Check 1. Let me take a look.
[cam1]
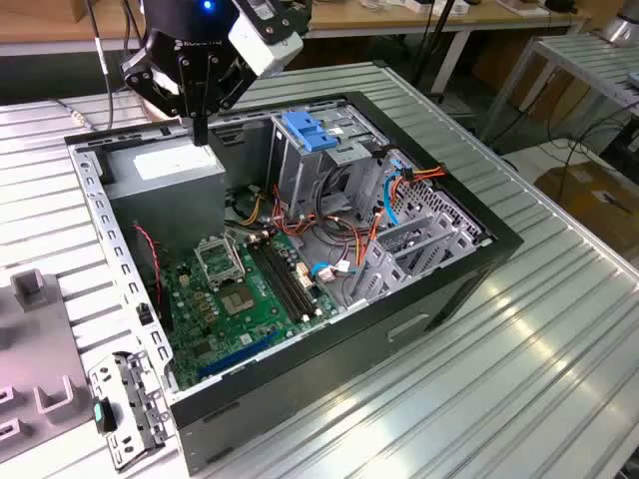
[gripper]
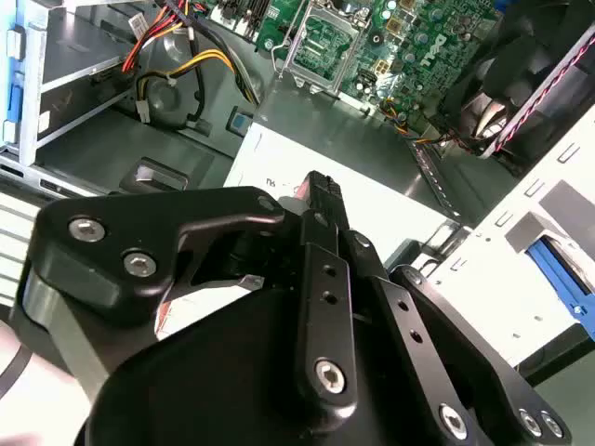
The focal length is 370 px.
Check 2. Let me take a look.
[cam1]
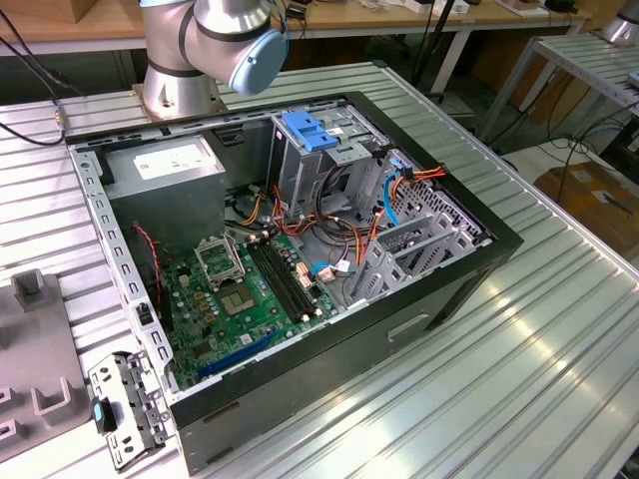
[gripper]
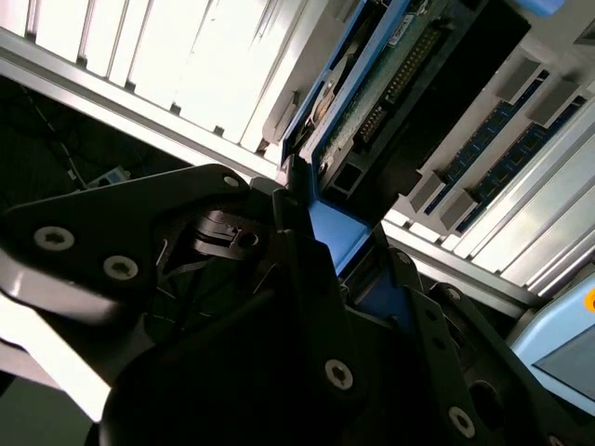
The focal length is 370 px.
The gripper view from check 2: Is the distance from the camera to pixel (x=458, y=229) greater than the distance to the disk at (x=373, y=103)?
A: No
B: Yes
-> B
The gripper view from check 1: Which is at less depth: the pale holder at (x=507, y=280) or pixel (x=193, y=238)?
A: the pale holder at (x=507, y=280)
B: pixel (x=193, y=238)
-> B
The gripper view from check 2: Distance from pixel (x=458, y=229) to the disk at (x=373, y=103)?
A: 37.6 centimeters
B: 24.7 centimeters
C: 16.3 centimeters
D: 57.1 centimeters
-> B
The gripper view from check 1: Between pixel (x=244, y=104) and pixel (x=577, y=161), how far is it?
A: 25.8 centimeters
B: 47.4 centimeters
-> A
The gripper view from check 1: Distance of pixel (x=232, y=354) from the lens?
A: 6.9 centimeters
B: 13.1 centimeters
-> A
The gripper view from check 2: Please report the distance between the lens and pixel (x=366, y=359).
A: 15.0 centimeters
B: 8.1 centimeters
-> B
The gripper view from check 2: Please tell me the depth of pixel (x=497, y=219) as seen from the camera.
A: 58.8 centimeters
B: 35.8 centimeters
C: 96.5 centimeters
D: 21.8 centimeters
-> B
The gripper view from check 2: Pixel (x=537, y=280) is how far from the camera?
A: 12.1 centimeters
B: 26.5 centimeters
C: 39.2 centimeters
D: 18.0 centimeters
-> C
